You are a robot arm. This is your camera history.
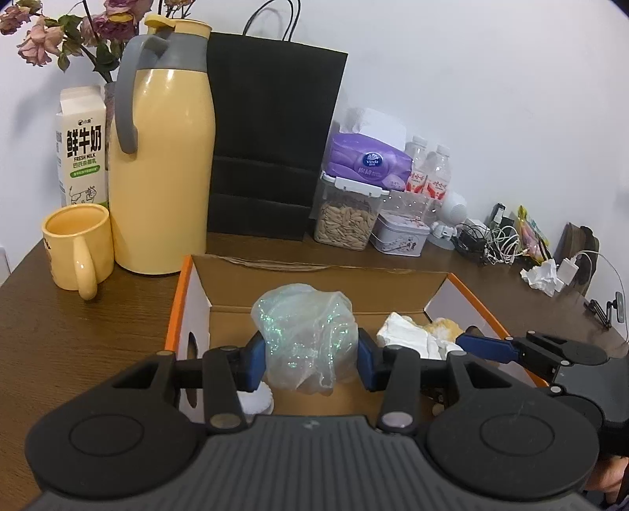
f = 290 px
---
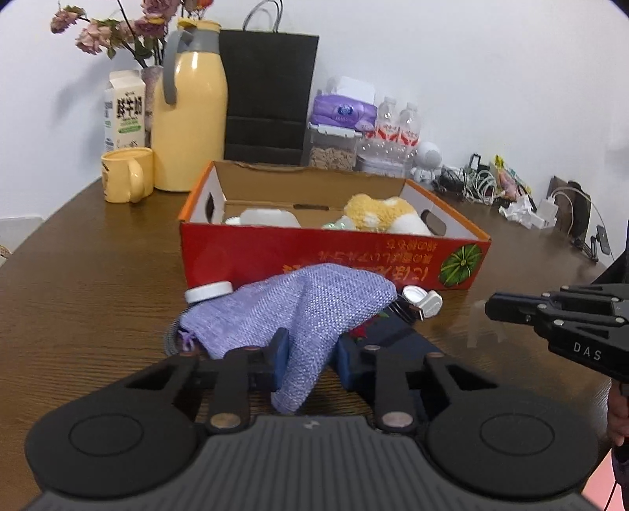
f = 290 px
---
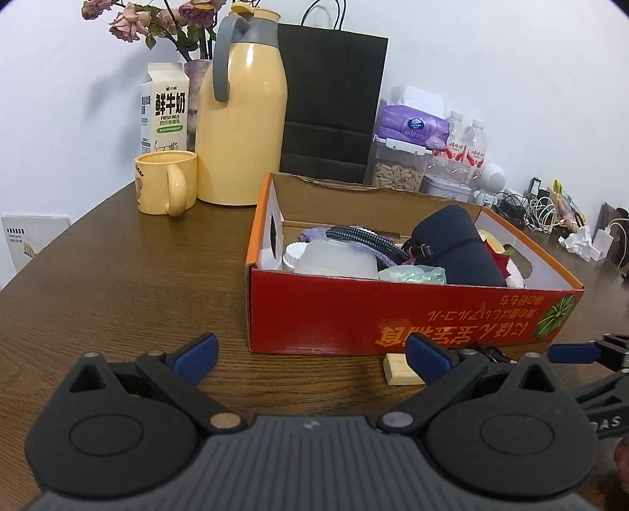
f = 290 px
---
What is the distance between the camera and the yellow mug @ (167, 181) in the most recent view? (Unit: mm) About 345 mm
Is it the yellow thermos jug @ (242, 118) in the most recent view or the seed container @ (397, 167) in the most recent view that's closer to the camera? The yellow thermos jug
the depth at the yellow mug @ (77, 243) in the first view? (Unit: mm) About 235 mm
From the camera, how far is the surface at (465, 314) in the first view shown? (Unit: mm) About 327 mm
